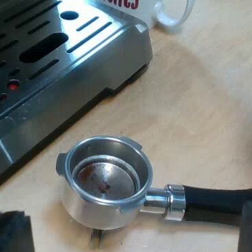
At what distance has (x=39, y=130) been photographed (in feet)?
1.106

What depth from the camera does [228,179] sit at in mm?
356

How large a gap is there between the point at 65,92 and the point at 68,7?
121mm

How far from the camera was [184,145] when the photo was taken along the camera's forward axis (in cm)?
38.2

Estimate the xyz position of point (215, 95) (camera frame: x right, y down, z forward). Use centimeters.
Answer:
(9.3, -3.1, 43.6)

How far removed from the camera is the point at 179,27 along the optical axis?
52.7cm

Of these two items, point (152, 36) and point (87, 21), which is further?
point (152, 36)

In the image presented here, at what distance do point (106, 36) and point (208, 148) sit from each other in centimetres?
14.1

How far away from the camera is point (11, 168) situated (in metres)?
0.351

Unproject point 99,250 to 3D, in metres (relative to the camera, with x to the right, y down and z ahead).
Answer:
(-0.019, 0.091, 0.300)

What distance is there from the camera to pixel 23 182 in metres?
0.341

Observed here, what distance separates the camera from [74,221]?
31.6cm

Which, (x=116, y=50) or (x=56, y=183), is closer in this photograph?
(x=56, y=183)

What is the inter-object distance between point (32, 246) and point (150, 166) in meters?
0.173

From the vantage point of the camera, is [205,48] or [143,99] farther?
[205,48]

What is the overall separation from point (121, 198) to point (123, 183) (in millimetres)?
13

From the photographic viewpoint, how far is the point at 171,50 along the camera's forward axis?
490 millimetres

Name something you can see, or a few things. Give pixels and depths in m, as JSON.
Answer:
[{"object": "espresso machine", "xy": [2, 72], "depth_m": 0.351}, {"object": "pale wooden table", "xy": [230, 92], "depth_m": 0.441}]
